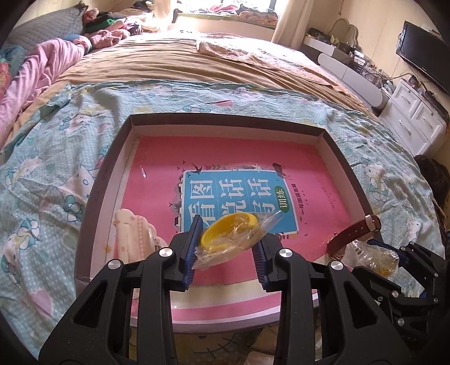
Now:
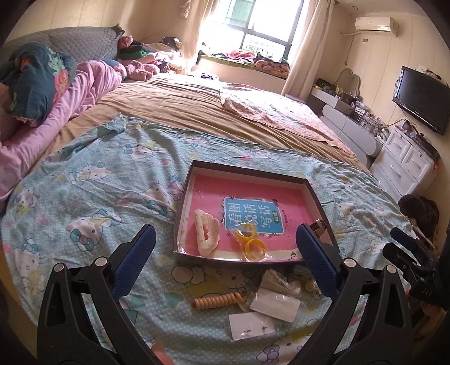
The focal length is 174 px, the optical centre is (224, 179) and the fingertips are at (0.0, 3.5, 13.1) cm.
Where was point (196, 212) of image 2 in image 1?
[118, 216]
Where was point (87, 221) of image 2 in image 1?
[12, 241]
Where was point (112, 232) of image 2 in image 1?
[28, 257]
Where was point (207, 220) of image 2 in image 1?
[136, 232]
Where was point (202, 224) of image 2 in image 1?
[125, 242]
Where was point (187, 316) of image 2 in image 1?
out of view
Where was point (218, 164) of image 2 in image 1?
[176, 114]
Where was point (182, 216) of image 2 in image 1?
[105, 220]
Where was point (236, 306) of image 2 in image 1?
out of view
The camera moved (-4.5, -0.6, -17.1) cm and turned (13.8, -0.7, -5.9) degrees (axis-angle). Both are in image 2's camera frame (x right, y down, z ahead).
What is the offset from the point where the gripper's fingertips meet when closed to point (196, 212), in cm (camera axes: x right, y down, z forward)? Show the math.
Match in image 1: (118, 216)
Lens distortion: too large to triangulate
Estimated depth ≈ 28.6 cm
Right of the camera ≈ -4.7 cm
Down from the camera ≈ 5.6 cm
From the fingertips = (right, down, depth) - fingertips = (-4.7, 5.6, 28.6) - (0.0, 3.5, 13.1) = (-4.7, 2.1, 15.5) cm
Between the fingers? no
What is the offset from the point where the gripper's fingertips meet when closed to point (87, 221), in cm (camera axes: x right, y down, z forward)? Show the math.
Match in image 1: (12, 241)
Lens distortion: too large to triangulate
Estimated depth ≈ 22.9 cm
Right of the camera ≈ -24.3 cm
Down from the camera ≈ 7.5 cm
From the fingertips = (right, down, depth) - fingertips = (-24.3, 7.5, 22.9) - (0.0, 3.5, 13.1) = (-24.3, 4.0, 9.8) cm
Between the fingers? no
